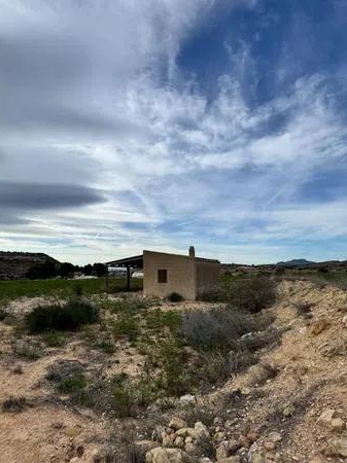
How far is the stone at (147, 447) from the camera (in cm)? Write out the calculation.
Opposite edges: (135, 445), (159, 445)
Actual size ≈ 29.6 cm
Size in pixels = 159 - 135 = 24 px
Focal length ≈ 450 px
Distance from the camera = focal length · actual size / size in pixels = 450 · 29.6 / 24 = 555.0 cm
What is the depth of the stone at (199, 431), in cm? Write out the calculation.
Opposite edges: (190, 432), (209, 432)
Actual size ≈ 23.3 cm
Size in pixels = 209 - 190 = 19 px
Distance from the camera = focal length · actual size / size in pixels = 450 · 23.3 / 19 = 551.8 cm
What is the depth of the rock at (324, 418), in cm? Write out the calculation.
Opposite edges: (331, 408), (321, 425)
Actual size ≈ 21.8 cm
Size in pixels = √((331 - 321)² + (425 - 408)²) = 20 px
Distance from the camera = focal length · actual size / size in pixels = 450 · 21.8 / 20 = 490.5 cm
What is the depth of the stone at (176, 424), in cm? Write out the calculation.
Opposite edges: (168, 425), (187, 425)
Actual size ≈ 25.4 cm
Size in pixels = 187 - 168 = 19 px
Distance from the camera = focal length · actual size / size in pixels = 450 · 25.4 / 19 = 601.6 cm
